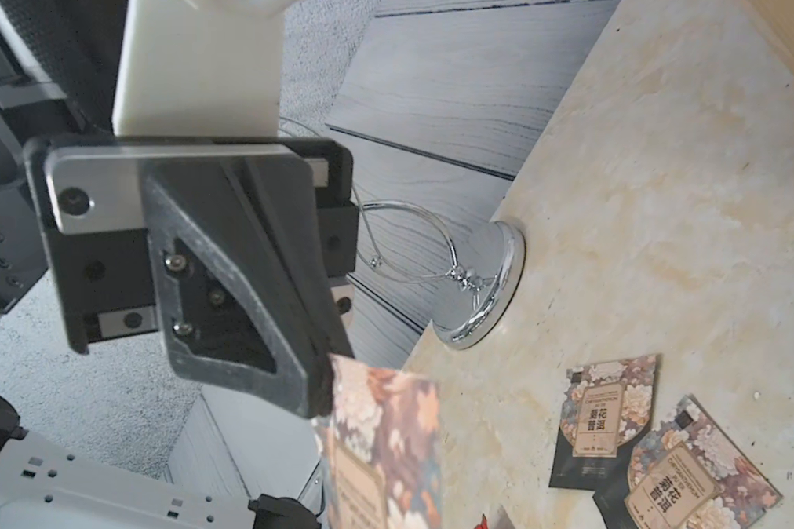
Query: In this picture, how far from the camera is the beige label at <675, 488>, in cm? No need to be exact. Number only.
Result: 30
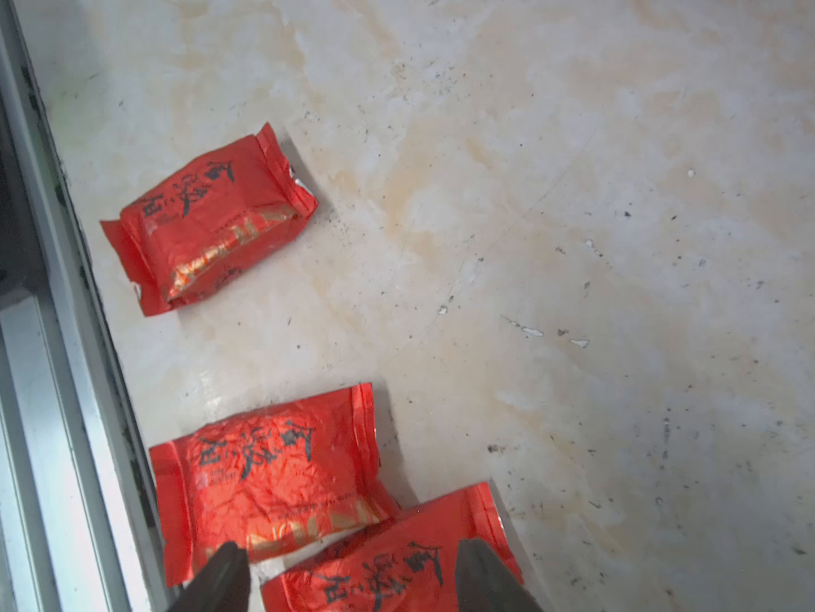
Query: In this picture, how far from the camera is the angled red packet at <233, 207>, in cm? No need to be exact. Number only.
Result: 18
